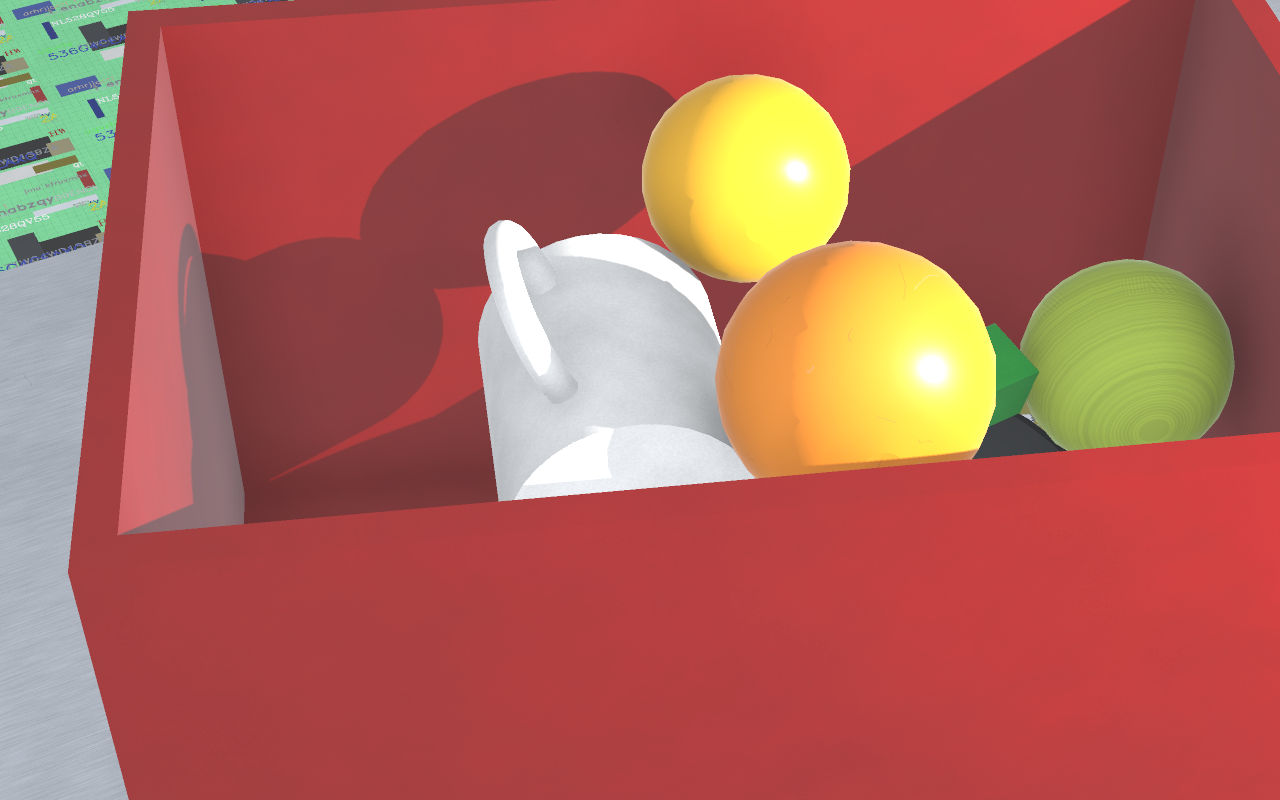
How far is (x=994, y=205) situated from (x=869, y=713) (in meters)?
0.269

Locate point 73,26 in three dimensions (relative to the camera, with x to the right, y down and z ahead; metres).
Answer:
(-0.749, -0.493, 2.763)

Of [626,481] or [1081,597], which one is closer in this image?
[1081,597]

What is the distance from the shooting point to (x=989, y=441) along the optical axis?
75.5 cm

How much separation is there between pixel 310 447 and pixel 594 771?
0.281 meters

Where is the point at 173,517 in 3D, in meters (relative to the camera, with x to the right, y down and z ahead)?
(-0.139, 0.035, 0.623)

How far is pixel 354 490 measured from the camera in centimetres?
84.0

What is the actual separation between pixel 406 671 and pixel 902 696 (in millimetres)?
138

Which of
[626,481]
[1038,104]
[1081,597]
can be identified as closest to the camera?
[1081,597]

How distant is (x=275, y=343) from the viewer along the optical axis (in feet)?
2.589

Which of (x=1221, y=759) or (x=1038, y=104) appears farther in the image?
(x=1038, y=104)

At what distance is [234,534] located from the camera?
51.8cm

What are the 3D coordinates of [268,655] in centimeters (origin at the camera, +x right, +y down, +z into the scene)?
(-9.5, 6.6, 53.7)

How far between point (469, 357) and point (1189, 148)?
0.279m

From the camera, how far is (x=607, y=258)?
26.54 inches

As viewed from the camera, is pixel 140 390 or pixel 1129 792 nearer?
pixel 140 390

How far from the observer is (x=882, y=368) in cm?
56.5

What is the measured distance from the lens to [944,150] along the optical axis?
76.8 centimetres

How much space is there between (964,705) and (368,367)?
307mm

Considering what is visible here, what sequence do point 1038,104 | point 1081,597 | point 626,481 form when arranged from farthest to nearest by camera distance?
point 1038,104 > point 626,481 > point 1081,597

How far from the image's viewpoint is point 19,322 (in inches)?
36.36

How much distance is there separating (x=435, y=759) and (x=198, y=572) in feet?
0.318

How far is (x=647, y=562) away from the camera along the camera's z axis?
53.2cm
